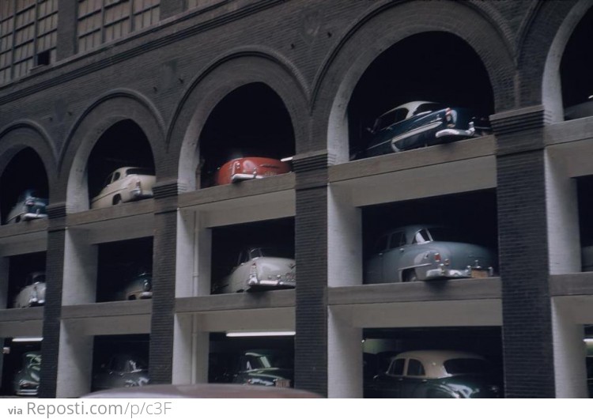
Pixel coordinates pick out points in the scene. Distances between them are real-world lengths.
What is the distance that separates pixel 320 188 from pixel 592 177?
17.2 feet

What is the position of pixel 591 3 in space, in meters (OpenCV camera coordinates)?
(4.72, -3.30, 12.99)

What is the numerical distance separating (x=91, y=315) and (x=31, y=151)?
702 centimetres

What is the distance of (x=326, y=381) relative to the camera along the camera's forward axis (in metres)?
15.4

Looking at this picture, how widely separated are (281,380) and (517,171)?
7207 mm

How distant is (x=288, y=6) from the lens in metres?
17.3

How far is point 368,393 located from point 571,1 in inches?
336

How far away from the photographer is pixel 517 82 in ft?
44.3

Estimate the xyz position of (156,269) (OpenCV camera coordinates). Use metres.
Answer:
(-3.27, 1.40, 19.02)

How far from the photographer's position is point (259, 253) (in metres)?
18.0

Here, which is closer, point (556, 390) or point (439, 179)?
point (556, 390)

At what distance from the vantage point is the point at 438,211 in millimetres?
18375

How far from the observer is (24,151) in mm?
24906

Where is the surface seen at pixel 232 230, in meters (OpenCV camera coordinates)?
(-1.69, 0.56, 21.52)

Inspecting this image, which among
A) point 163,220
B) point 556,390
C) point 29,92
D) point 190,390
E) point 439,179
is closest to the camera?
point 190,390

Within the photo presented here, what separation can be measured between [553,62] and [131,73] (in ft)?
37.0

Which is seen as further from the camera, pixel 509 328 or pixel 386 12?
pixel 386 12

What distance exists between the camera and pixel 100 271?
23312 millimetres

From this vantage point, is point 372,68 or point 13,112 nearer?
point 372,68

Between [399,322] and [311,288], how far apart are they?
184cm

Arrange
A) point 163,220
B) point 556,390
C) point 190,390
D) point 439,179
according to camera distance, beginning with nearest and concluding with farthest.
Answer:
point 190,390, point 556,390, point 439,179, point 163,220

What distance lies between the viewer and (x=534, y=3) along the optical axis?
1334 cm

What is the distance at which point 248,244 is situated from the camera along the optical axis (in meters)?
21.4
